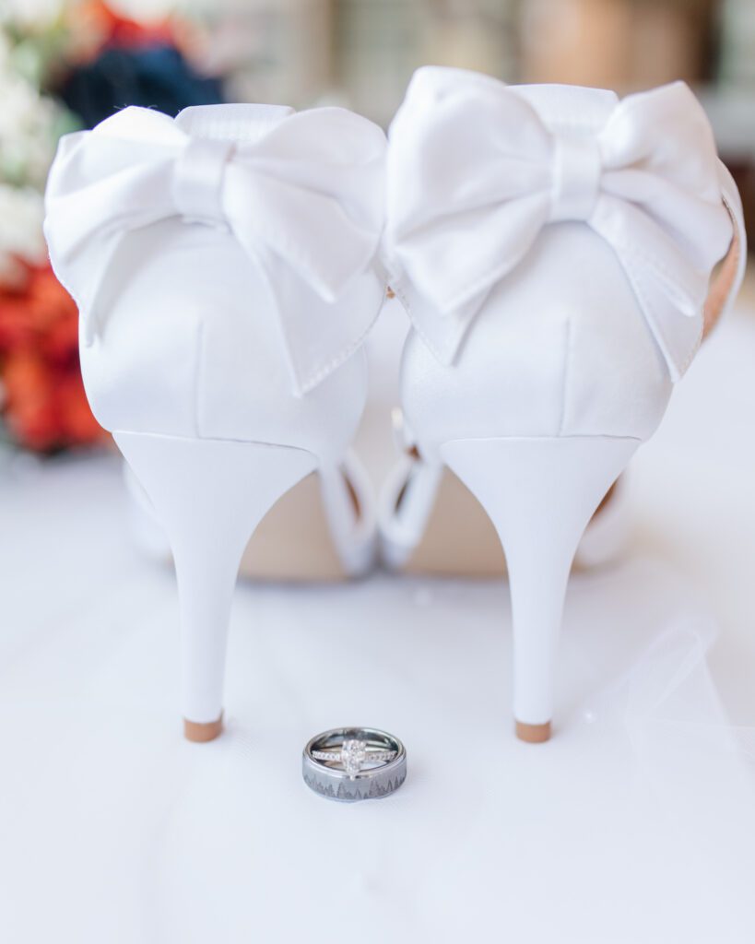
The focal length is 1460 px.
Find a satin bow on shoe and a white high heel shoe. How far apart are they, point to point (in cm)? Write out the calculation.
Satin bow on shoe: pixel (545, 181), depth ≈ 33.7 cm
White high heel shoe: pixel (551, 308), depth ≈ 34.0 cm
Gap across the image ≈ 2.9 cm
Depth gap = 34.0 - 33.7 = 0.3 cm
Total distance = √(gap across the image² + depth gap²) = √(2.9² + 0.3²) = 2.9 cm
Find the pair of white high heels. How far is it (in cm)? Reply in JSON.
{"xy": [300, 293], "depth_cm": 34.2}
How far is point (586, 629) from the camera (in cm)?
44.7
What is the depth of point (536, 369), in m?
0.34
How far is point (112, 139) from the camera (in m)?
0.35
